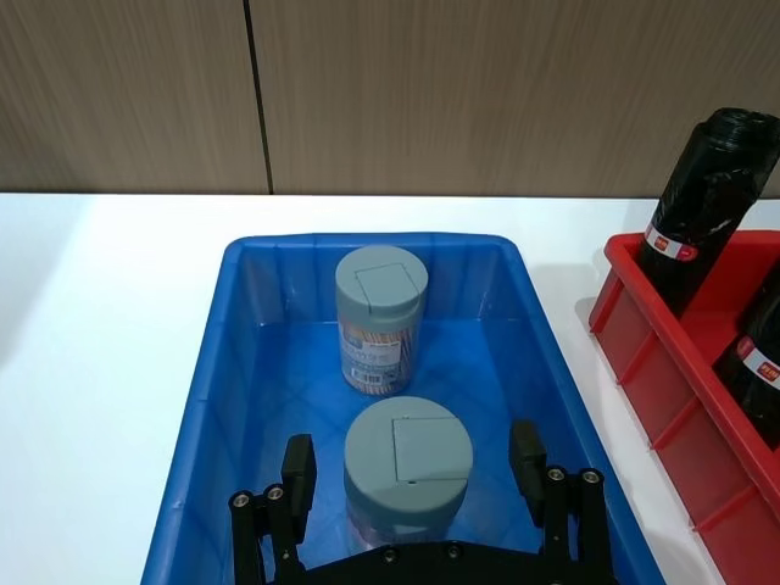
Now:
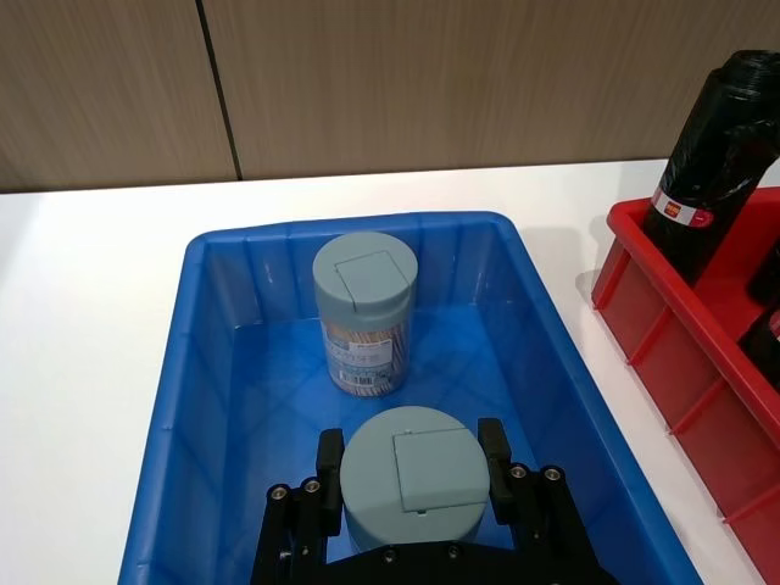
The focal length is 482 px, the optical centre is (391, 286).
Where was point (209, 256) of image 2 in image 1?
[243, 258]
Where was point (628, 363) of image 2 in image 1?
[618, 383]
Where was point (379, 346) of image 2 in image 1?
[389, 347]
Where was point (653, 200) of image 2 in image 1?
[646, 234]
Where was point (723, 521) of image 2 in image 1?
[693, 529]
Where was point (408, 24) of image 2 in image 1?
[435, 63]
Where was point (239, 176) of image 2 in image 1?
[271, 189]
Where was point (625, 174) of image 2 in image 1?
[631, 212]
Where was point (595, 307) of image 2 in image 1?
[591, 330]
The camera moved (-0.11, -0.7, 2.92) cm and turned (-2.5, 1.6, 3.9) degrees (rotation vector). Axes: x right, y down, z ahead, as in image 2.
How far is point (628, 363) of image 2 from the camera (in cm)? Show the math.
In image 1: (618, 383)
Lens distortion: small
With the camera's turn undone = (618, 383) rotated by (2.5, -1.6, -3.9) degrees = (605, 345)
Parallax in x = 605 - 628 = -23 px
Pixels from centre = 605 - 391 = 214 px
Depth = (focal length * move right - pixels from centre * move ahead) / parallax = (482 * (-0.11) - 214 * 2.92) / (-23) = (-53.02 - 624.88) / (-23) = -677.9 / (-23) = 29.5 cm
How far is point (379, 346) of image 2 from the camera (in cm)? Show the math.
In image 1: (389, 347)
Lens distortion: small
With the camera's turn undone = (389, 347) rotated by (2.5, -1.6, -3.9) degrees = (379, 326)
Parallax in y = 326 - 346 = -20 px
Pixels from centre = 326 - 286 = 40 px
Depth = (focal length * move down - pixels from centre * move ahead) / parallax = (482 * (-0.7) - 40 * 2.92) / (-20) = (-337.4 - 116.8) / (-20) = -454.2 / (-20) = 22.7 cm
